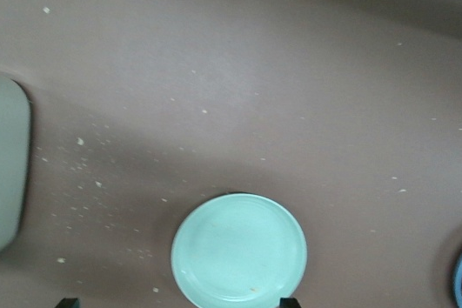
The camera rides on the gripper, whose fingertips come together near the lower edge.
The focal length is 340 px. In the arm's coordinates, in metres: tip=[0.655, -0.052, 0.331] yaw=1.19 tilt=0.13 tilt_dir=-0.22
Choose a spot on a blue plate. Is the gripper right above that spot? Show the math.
Blue plate: at (240, 250)
Where the gripper would land: (189, 170)
Error right in the image ~ 0.074 m
Error up in the image ~ -0.126 m
Image right, in the arm's axes = (cos(yaw), sin(yaw)) = (cos(1.19), sin(1.19)) = (0.372, 0.928)
Image up, in the arm's axes = (-sin(yaw), cos(yaw)) = (-0.928, 0.372)
Move = error right * image right + error up * image up = 0.074 * (0.372, 0.928) + (-0.126) * (-0.928, 0.372) = (0.144, 0.022) m
Target = tip + move = (0.655, -0.052) + (0.144, 0.022) = (0.799, -0.030) m
Length of the move = sqrt(0.144**2 + 0.022**2) = 0.146 m
Lined up (within 0.02 m)? 0.146 >= 0.02, so no
